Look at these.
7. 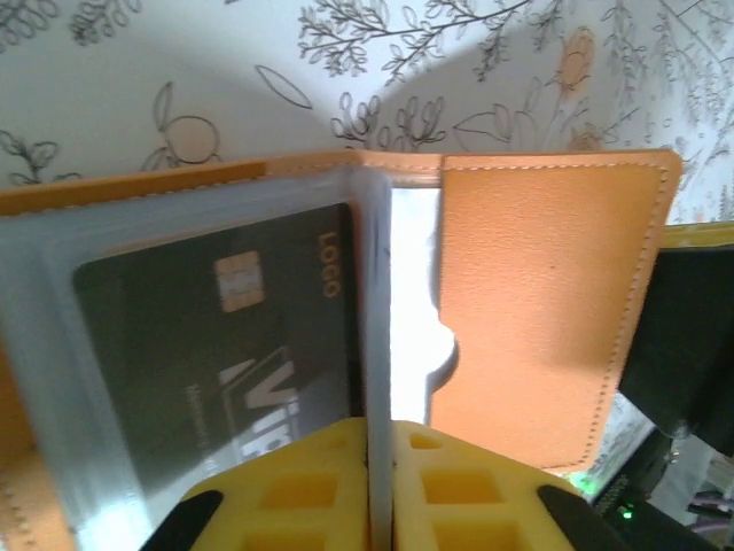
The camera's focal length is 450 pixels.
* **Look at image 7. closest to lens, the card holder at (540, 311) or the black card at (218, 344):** the black card
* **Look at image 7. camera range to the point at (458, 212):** 10.1cm
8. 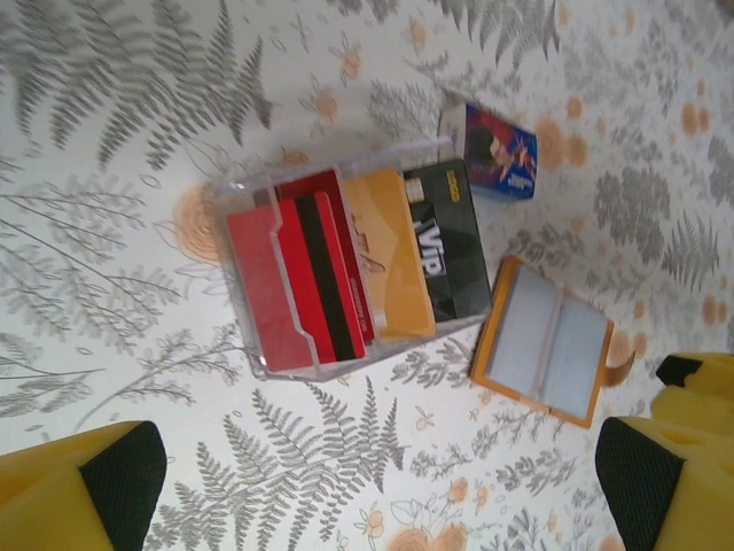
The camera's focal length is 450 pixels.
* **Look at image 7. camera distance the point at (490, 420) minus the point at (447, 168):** 3.3cm
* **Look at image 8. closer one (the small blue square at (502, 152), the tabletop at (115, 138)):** the tabletop
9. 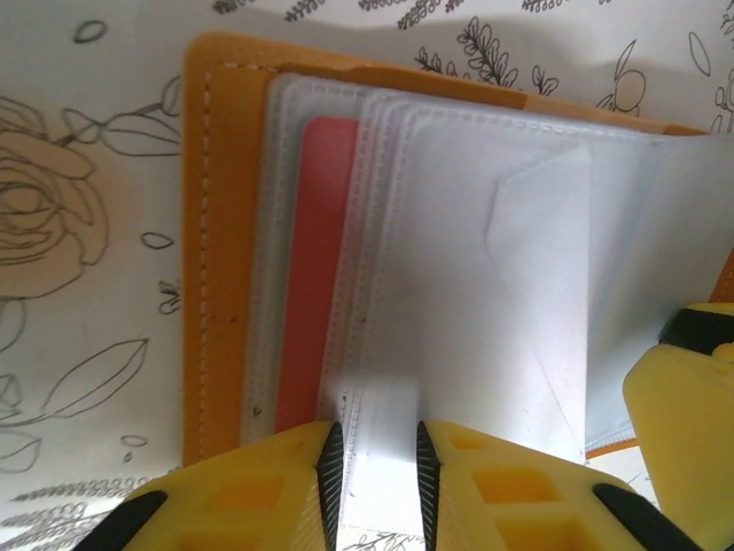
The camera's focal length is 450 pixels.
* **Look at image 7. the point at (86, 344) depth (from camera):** 7.2cm
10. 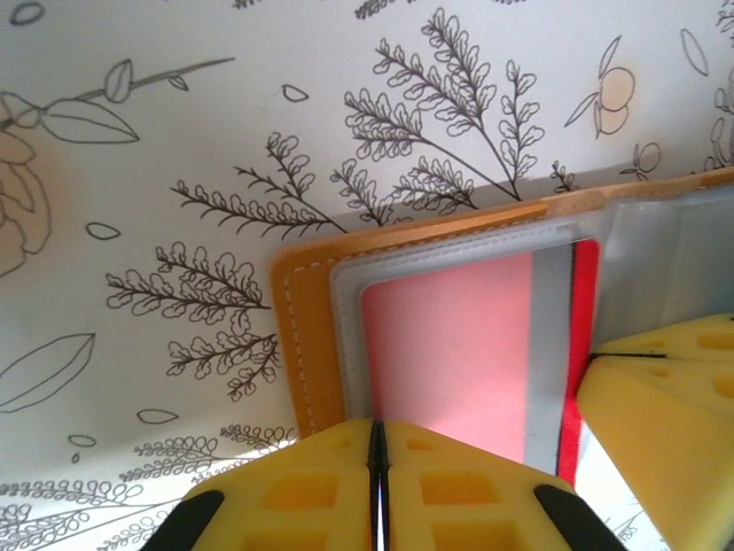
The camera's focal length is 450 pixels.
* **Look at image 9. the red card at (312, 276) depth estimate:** 7.8cm
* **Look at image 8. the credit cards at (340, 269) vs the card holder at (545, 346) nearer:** the credit cards
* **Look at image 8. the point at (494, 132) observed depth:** 30.6cm
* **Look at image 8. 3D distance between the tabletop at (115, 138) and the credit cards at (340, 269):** 12.2cm
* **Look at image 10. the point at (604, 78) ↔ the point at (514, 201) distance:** 3.1cm
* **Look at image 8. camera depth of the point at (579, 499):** 41.0cm
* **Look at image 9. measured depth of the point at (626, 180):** 10.1cm
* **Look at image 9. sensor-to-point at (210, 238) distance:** 7.3cm
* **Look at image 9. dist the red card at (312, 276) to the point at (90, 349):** 3.9cm
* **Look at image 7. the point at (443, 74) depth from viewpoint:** 11.5cm
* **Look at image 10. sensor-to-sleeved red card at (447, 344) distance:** 9.4cm
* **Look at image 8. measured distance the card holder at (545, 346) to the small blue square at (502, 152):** 16.2cm
